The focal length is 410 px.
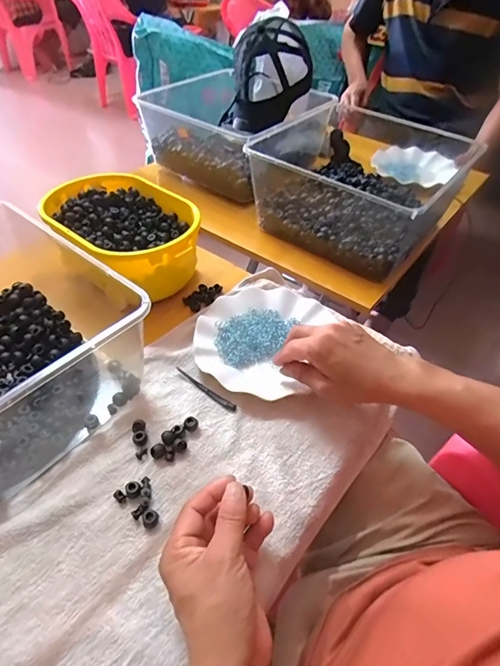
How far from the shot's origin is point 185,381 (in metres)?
0.498

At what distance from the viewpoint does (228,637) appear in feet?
0.873

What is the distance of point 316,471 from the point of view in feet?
1.396

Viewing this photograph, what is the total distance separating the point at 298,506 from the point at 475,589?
0.523 feet

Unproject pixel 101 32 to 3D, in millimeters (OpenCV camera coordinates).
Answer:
(-810, -1639, 2259)

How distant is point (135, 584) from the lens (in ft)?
1.153

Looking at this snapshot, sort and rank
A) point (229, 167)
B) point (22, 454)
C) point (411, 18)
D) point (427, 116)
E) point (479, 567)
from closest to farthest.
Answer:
1. point (479, 567)
2. point (22, 454)
3. point (229, 167)
4. point (411, 18)
5. point (427, 116)

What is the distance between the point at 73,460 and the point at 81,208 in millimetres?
366

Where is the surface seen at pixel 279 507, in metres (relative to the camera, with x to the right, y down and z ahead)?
(0.028, 0.168, 0.397)

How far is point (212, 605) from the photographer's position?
0.900ft

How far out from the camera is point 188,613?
27.9cm

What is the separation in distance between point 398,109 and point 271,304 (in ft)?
3.791

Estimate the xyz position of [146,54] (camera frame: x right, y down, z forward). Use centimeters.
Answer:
(-32.5, -87.3, 129.9)

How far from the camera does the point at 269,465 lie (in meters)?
0.427

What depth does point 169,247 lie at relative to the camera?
52.3cm

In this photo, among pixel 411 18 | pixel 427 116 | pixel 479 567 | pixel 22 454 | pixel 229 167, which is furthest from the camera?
pixel 427 116

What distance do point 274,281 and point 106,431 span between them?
333 mm

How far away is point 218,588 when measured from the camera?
0.907 ft

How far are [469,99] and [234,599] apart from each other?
5.159ft

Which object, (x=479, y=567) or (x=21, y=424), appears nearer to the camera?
(x=479, y=567)

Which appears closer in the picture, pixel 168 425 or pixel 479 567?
pixel 479 567

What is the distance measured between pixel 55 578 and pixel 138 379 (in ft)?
0.654
